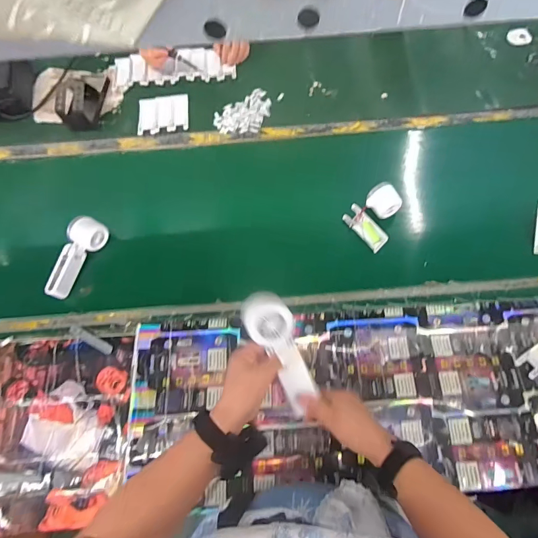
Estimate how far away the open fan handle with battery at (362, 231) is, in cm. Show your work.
Endpoints: (350, 207), (386, 243)
Actual span ~ 10.5 cm
Apparent span = sqrt((386 - 350)**2 + (243 - 207)**2) = 51 px
Focal length ~ 370 px
Distance = focal length * actual span / apparent span = 370 * 10.5 / 51 = 76.2 cm
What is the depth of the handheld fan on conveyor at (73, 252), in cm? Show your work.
Endpoints: (93, 218), (62, 300)
Actual span ~ 17.7 cm
Apparent span = sqrt((93 - 62)**2 + (300 - 218)**2) = 88 px
Distance = focal length * actual span / apparent span = 370 * 17.7 / 88 = 74.4 cm
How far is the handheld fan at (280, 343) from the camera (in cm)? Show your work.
Endpoints: (252, 294), (314, 397)
Actual span ~ 15.5 cm
Apparent span = sqrt((314 - 252)**2 + (397 - 294)**2) = 120 px
Distance = focal length * actual span / apparent span = 370 * 15.5 / 120 = 47.8 cm
